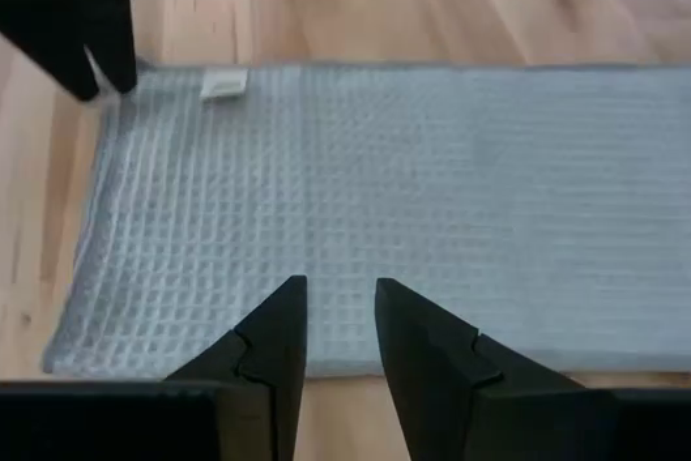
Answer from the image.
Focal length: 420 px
Could you tell me the side and height adjustment to line the gripper up with the white tag at (224,86) in m?
left 0.06; up 0.05
What advance is still needed to bring the fingertips level with the white tag at (224,86) in m? Just the number.
0.16
